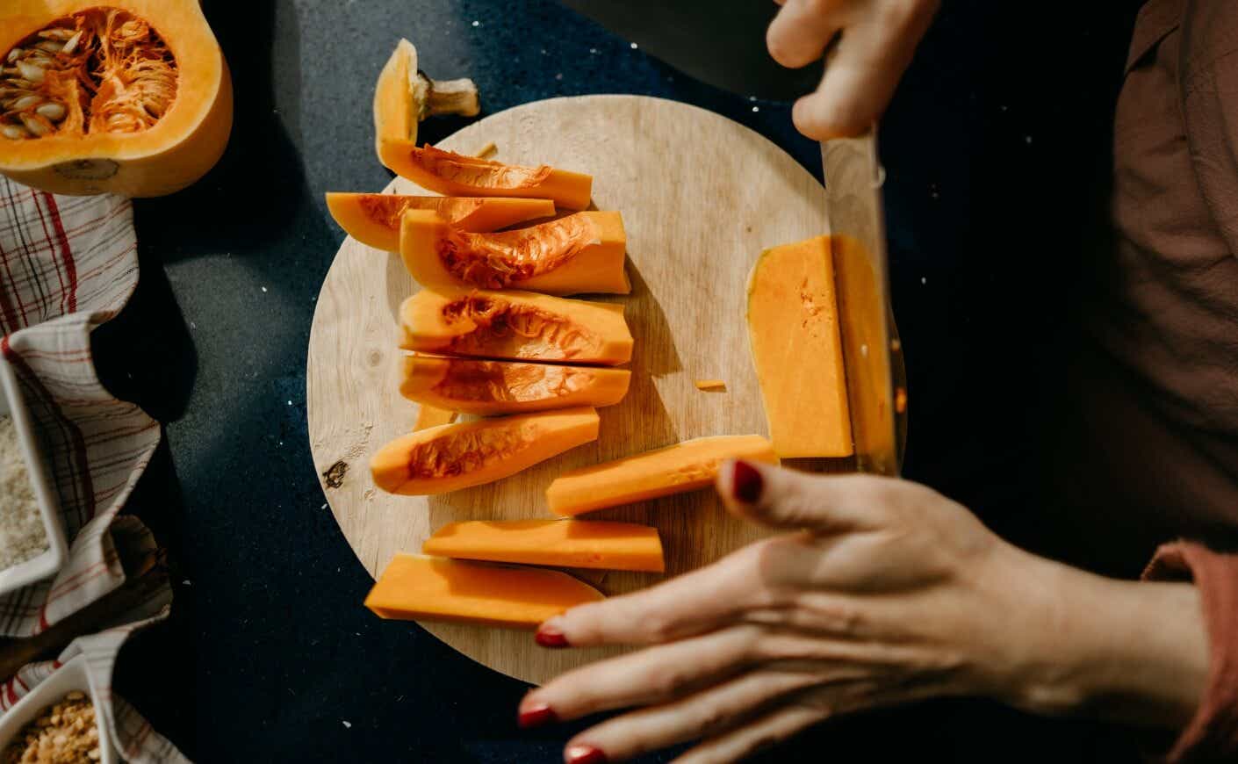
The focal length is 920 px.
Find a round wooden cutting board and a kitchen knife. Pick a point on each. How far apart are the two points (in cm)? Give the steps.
Round wooden cutting board: pixel (669, 313), depth ≈ 51.9 cm
Kitchen knife: pixel (866, 304), depth ≈ 41.6 cm
Difference across the image ≈ 8.3 cm
Depth difference = 51.9 - 41.6 = 10.3 cm
Total distance = √(difference across the image² + depth difference²) = √(8.3² + 10.3²) = 13.2 cm
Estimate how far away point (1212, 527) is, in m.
0.435
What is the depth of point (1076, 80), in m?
0.608
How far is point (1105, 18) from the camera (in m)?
0.607
